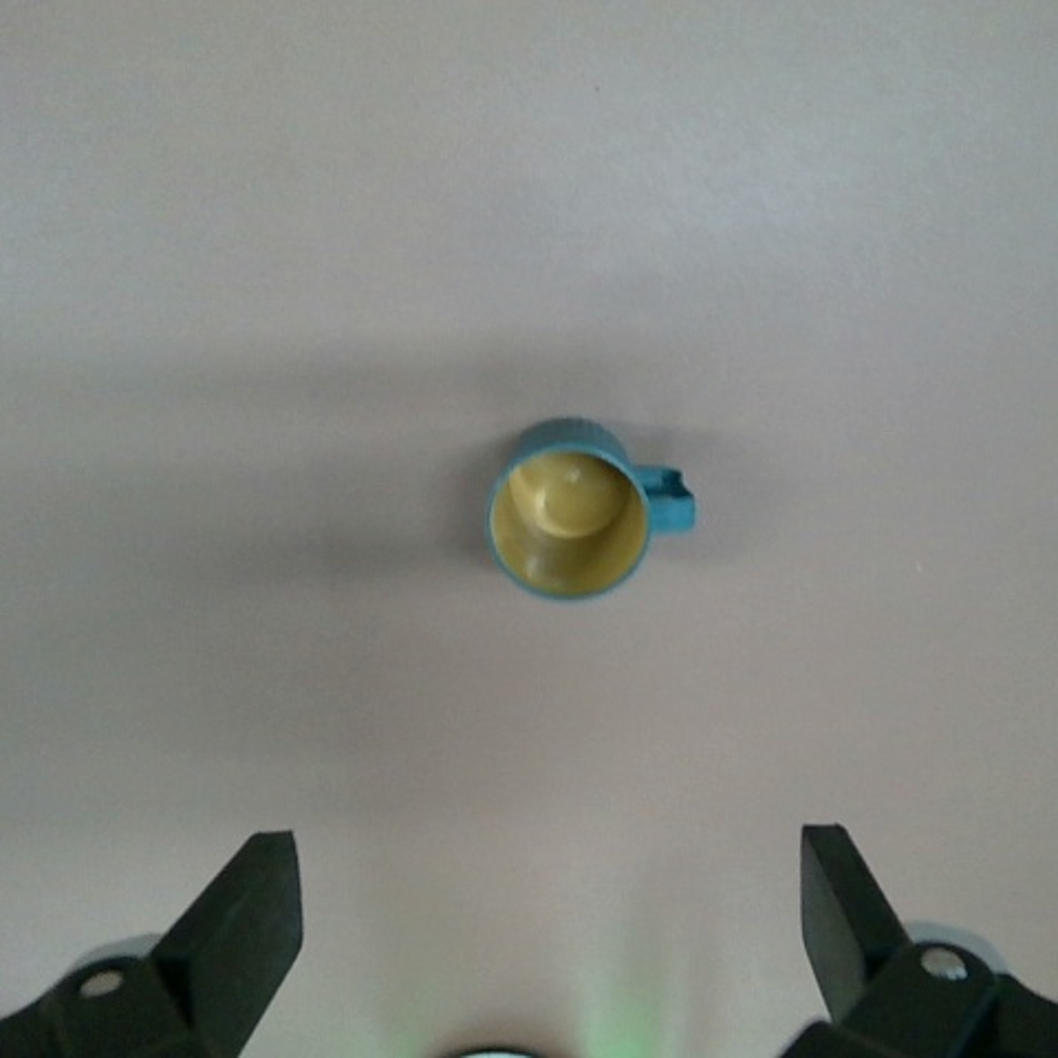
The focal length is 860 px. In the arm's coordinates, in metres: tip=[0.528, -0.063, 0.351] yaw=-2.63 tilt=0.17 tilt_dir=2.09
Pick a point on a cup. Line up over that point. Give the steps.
Cup: pixel (569, 510)
Where the gripper would land: (581, 464)
Offset right in the picture ≈ -0.007 m
Offset up in the picture ≈ -0.027 m
Picture right, in the arm's axes = (cos(yaw), sin(yaw)) = (cos(-2.63), sin(-2.63)) = (-0.872, -0.490)
Picture up, in the arm's axes = (-sin(yaw), cos(yaw)) = (0.490, -0.872)
Move = offset right × picture right + offset up × picture up = -0.007 × (-0.872, -0.490) + (-0.027) × (0.490, -0.872) = (-0.007, 0.027) m
Goal = tip + move = (0.528, -0.063) + (-0.007, 0.027) = (0.521, -0.036) m
Length of the move = √((-0.007)² + 0.027²) = 0.028 m
Lined up to begin with (within 0.02 m)? 0.028 ≥ 0.02, so no
